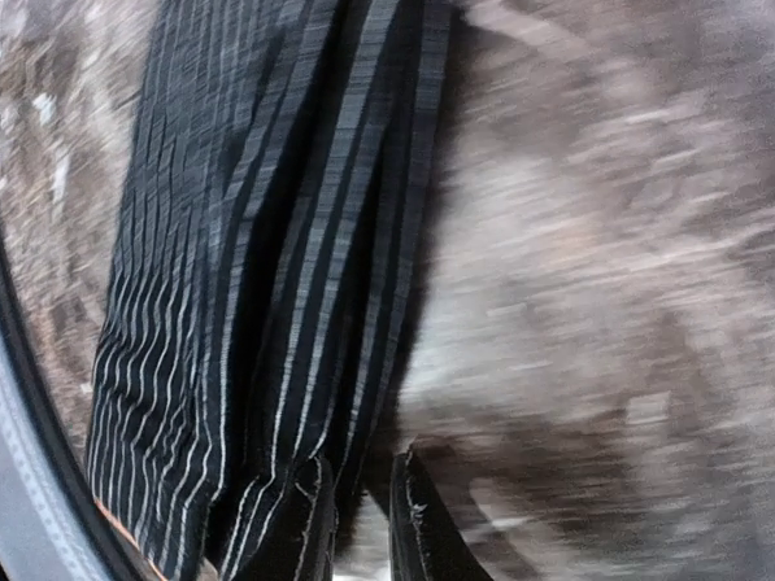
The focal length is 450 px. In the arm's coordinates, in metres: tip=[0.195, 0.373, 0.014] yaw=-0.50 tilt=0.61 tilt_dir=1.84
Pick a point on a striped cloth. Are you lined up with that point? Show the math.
Striped cloth: pixel (271, 208)
Spot straight below the gripper: (370, 484)
Error right in the picture ≈ -0.018 m
Error up in the picture ≈ 0.066 m
Picture right, in the arm's axes = (cos(yaw), sin(yaw)) = (cos(-0.50), sin(-0.50)) = (0.878, -0.479)
Picture up, in the arm's axes = (-sin(yaw), cos(yaw)) = (0.479, 0.878)
Move = error right × picture right + error up × picture up = -0.018 × (0.878, -0.479) + 0.066 × (0.479, 0.878) = (0.016, 0.067) m
Target = tip + move = (0.195, 0.373) + (0.016, 0.067) = (0.211, 0.440) m
Distance to move = √(0.016² + 0.067²) = 0.069 m
Lined up (within 0.02 m)? 0.069 ≥ 0.02, so no
